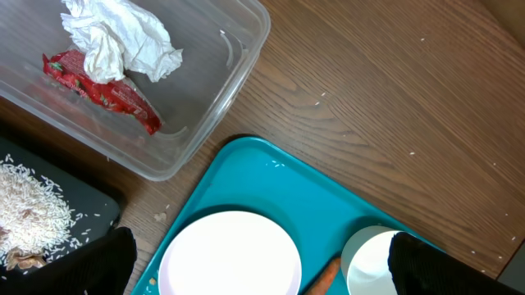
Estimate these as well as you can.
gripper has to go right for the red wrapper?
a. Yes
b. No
b.
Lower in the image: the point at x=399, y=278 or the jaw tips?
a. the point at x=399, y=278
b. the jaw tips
a.
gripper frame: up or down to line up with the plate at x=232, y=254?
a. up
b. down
b.
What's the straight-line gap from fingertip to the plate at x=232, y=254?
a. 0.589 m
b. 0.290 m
b.
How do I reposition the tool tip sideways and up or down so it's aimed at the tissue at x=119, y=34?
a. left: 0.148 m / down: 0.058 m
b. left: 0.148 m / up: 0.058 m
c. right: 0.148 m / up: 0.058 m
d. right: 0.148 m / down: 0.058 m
b.
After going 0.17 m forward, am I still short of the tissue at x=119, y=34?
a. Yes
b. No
a.
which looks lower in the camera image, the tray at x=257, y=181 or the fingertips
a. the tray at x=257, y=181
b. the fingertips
b.
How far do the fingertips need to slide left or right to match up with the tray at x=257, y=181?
Left: 0.007 m.
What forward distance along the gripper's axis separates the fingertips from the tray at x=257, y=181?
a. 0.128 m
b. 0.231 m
b.
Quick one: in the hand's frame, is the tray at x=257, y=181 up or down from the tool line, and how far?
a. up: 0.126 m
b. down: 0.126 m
b.
